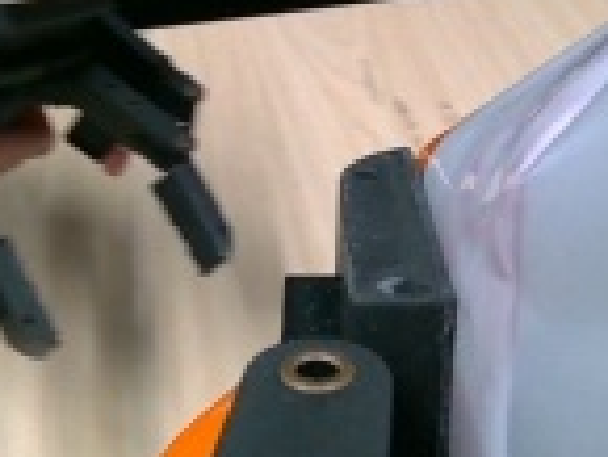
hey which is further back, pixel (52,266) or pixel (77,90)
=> pixel (52,266)
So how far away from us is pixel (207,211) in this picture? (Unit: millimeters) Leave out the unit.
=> 330
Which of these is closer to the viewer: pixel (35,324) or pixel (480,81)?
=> pixel (35,324)
